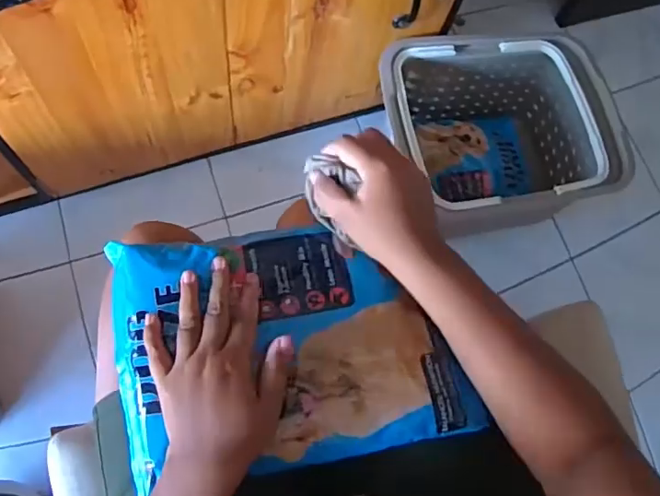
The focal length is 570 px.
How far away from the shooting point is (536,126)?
1054 millimetres

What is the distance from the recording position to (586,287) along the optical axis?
101.9cm

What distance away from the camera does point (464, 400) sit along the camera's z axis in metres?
0.45

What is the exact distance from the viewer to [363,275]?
1.505 feet

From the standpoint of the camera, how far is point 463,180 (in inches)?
37.18

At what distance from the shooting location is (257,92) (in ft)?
2.83

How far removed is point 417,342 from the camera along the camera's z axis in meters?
0.45

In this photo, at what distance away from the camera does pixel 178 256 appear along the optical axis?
17.67 inches

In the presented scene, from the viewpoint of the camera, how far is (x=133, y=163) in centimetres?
95.6
